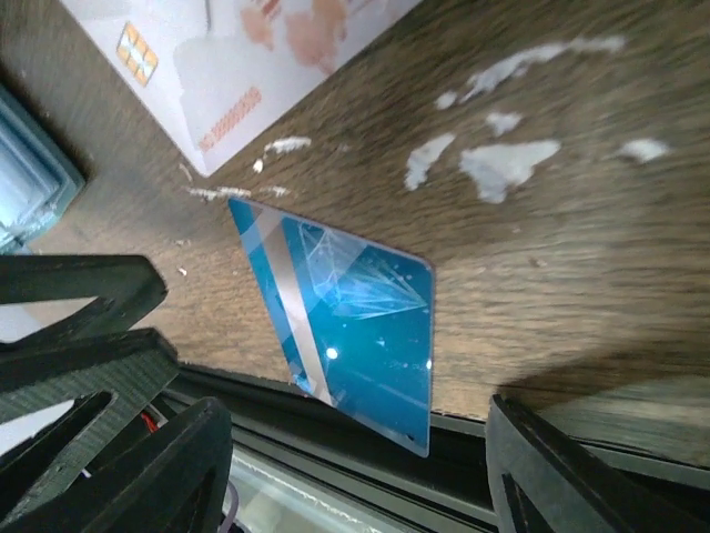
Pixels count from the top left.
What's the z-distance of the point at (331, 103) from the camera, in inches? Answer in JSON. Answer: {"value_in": 2.7}
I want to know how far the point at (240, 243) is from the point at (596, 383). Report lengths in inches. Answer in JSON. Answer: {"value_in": 3.4}
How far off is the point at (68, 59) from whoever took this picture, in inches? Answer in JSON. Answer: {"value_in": 4.1}
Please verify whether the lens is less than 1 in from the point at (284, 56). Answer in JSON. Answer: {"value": false}
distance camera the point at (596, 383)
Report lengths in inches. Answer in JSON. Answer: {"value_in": 3.0}
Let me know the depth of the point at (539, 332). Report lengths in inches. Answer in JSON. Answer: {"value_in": 2.9}
